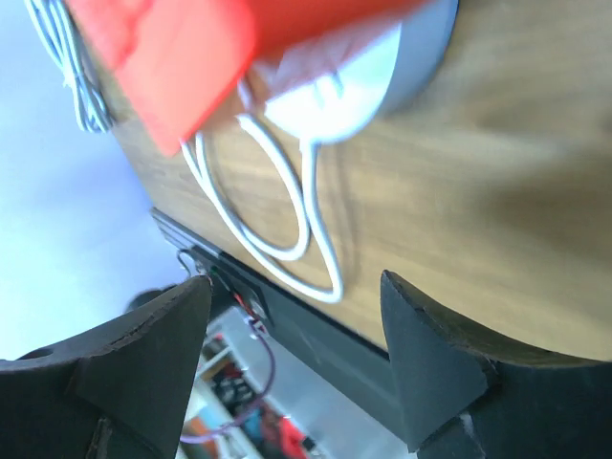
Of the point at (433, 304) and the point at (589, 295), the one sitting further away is the point at (589, 295).
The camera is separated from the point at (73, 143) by 24.2 inches.
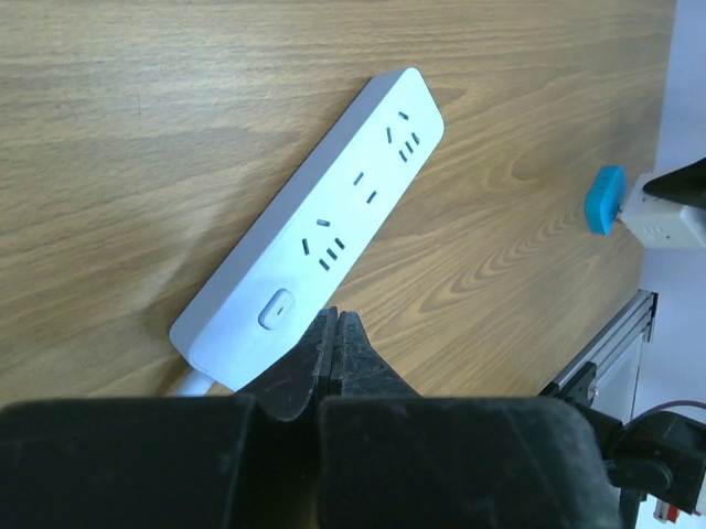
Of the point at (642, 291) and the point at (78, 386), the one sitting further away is the point at (642, 291).
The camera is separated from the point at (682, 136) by 22.1 inches.
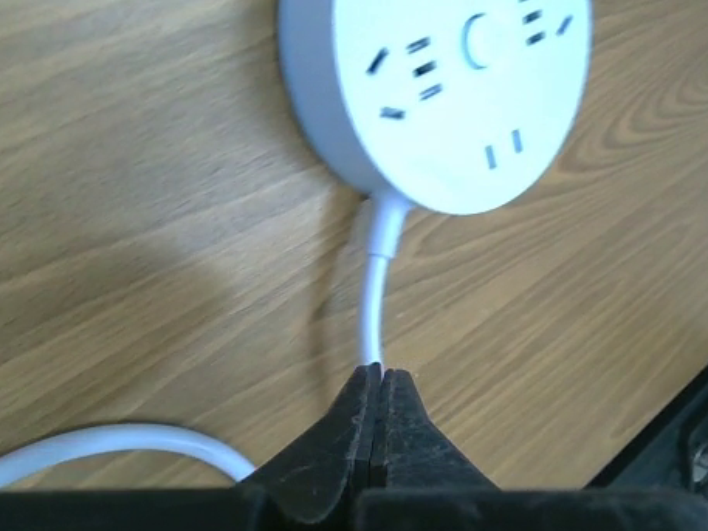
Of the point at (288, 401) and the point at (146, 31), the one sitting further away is the point at (288, 401).
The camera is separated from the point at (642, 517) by 1.2 inches.
